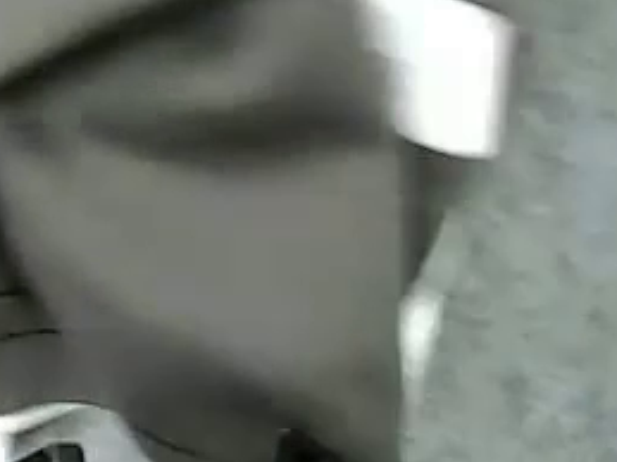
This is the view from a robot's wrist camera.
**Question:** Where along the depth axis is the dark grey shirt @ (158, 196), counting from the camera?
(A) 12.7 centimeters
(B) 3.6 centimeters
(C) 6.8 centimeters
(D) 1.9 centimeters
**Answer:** A

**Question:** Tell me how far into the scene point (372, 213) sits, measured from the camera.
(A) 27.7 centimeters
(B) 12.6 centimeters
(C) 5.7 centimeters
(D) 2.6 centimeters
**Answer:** B

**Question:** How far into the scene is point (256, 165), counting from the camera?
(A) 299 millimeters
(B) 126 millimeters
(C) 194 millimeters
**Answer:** B

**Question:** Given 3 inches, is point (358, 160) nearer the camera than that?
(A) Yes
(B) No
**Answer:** B

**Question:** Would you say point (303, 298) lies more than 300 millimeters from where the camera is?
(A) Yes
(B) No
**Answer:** B

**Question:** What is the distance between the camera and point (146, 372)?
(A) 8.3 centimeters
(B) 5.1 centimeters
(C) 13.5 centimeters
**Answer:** C

